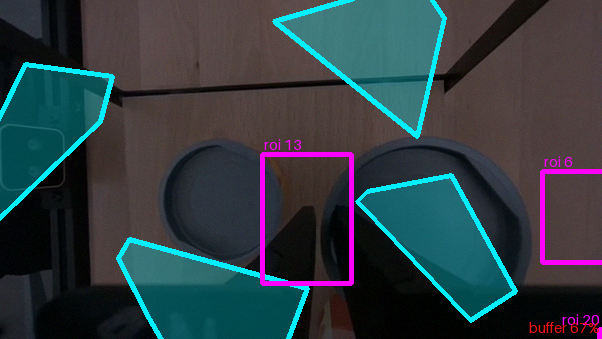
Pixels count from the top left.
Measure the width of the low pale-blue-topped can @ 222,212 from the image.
61 mm
